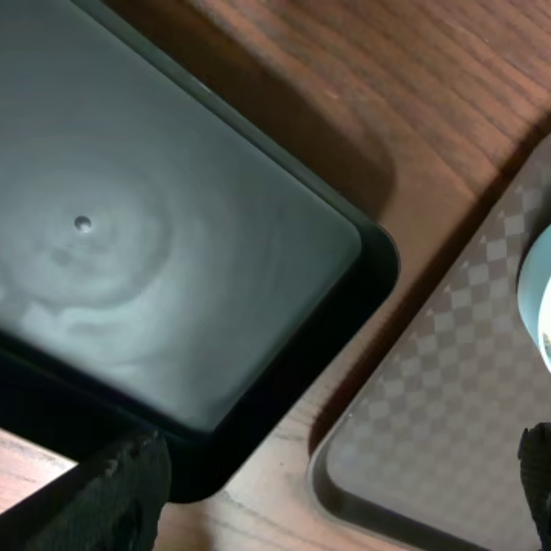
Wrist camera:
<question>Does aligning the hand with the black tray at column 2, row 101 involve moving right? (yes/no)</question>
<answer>No.</answer>
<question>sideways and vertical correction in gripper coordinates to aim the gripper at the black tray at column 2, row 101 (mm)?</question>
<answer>Left: 153 mm, then up: 45 mm.</answer>
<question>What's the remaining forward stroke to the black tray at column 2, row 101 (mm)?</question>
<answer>164 mm.</answer>
